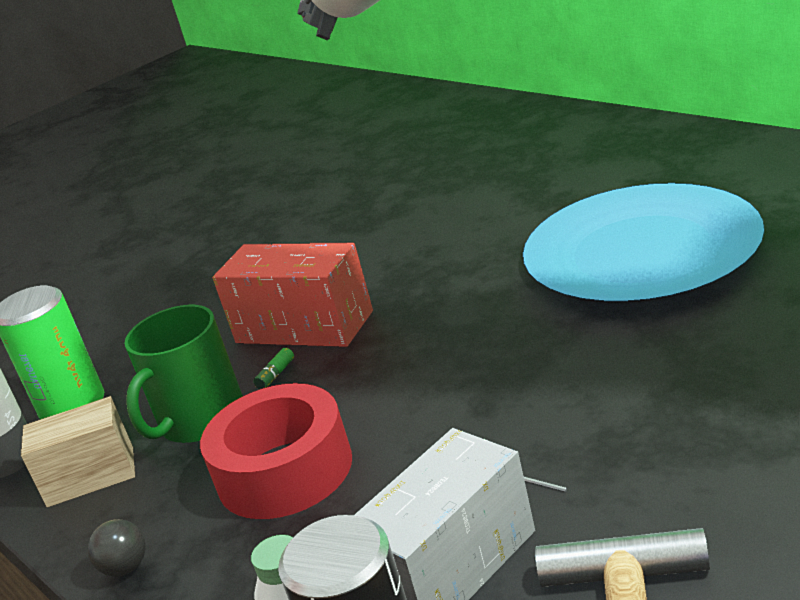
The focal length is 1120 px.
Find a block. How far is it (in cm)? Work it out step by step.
Position in the image: (78, 451)
Edges: (28, 468), (127, 435)
Apparent span = √((127 − 28)² + (468 − 435)²) = 104 px
True span ≈ 8.6 cm
Distance from the camera = focal length × true span / apparent span = 1120 × 8.6 / 104 = 92.6 cm
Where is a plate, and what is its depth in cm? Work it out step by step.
Position in the image: (643, 242)
Edges: (524, 255), (763, 228)
Apparent span = √((763 − 524)² + (255 − 228)²) = 241 px
True span ≈ 22.9 cm
Distance from the camera = focal length × true span / apparent span = 1120 × 22.9 / 241 = 106.4 cm
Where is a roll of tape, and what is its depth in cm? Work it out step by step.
Position in the image: (283, 470)
Edges: (210, 474), (344, 429)
Apparent span = √((344 − 210)² + (474 − 429)²) = 141 px
True span ≈ 11.2 cm
Distance from the camera = focal length × true span / apparent span = 1120 × 11.2 / 141 = 89.0 cm
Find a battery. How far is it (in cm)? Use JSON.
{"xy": [273, 368], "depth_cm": 104.8}
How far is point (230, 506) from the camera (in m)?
0.892
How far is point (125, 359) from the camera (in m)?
1.153
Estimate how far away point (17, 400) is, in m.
1.130
